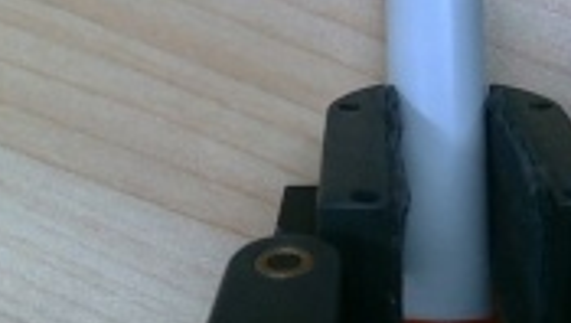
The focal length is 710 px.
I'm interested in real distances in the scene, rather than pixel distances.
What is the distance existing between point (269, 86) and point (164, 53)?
0.059 ft

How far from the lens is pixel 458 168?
0.085 meters

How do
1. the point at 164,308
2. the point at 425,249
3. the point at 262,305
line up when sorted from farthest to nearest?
the point at 164,308
the point at 425,249
the point at 262,305

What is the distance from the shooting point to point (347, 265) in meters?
0.073

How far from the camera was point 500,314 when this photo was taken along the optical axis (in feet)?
0.282

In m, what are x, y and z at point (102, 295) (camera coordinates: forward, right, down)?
(0.117, -0.028, 0.020)

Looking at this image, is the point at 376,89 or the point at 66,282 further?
the point at 66,282

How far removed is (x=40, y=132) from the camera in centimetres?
11.9

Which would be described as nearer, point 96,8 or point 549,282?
point 549,282

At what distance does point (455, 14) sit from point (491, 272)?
0.105 feet

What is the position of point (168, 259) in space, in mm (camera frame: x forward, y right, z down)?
(116, -18, 15)

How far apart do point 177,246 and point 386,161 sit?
0.164 feet

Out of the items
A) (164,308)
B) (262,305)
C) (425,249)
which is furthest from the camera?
(164,308)

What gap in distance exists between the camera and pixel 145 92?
118 mm

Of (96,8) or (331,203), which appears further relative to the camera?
(96,8)

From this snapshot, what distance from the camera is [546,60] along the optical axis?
0.360 ft

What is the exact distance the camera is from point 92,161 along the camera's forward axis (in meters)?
0.118

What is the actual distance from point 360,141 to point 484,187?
18 millimetres

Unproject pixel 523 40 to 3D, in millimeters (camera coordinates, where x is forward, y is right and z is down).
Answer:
(110, 39, -20)

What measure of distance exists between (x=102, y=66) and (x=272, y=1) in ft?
0.096

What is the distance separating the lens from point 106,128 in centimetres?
11.8

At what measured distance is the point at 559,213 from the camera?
6.6 centimetres

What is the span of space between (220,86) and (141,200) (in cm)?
2.2
